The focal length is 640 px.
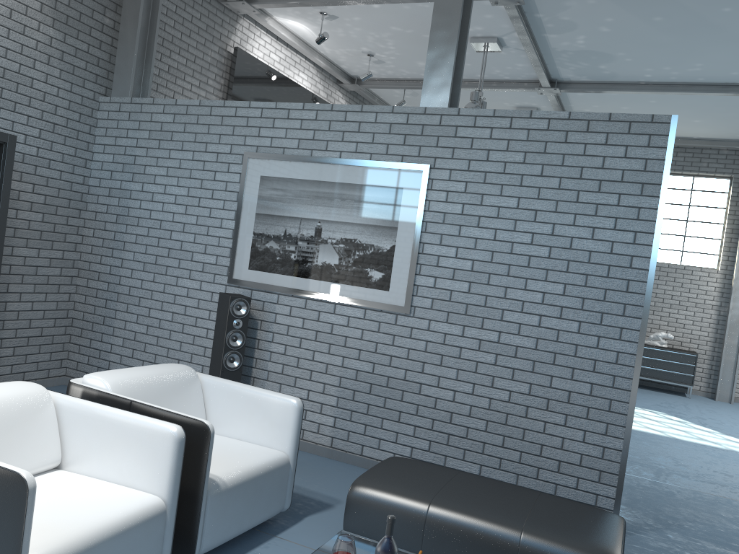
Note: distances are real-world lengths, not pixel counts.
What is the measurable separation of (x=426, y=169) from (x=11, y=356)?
355 cm

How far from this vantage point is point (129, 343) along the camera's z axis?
5.27 metres

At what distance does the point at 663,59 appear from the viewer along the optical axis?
692 centimetres

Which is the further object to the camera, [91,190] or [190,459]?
[91,190]

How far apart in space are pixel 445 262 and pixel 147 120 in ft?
9.22

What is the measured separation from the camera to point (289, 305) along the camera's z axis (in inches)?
184

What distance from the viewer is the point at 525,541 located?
2.82 metres

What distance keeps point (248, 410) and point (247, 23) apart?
5222 mm

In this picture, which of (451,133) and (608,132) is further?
(451,133)

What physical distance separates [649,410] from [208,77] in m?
6.64

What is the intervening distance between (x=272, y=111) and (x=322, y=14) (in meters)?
2.66

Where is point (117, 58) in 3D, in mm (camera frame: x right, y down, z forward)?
(-2139, -1857, 5444)

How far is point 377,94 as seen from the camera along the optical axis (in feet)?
32.7

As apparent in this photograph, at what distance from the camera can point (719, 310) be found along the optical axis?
32.9ft

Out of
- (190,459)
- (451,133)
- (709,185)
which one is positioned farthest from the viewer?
(709,185)

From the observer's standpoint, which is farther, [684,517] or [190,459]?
[684,517]

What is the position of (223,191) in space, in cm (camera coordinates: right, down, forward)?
(-113, -66, 494)

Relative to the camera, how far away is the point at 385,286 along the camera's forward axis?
4377mm

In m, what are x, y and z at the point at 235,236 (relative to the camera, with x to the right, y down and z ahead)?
(-1.02, -0.30, 4.87)

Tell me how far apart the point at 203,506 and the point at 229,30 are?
5641 millimetres

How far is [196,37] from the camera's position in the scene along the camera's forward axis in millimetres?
6474

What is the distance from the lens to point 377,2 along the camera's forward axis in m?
6.13

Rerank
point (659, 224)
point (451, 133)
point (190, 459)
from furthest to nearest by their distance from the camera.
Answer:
point (451, 133) > point (659, 224) > point (190, 459)
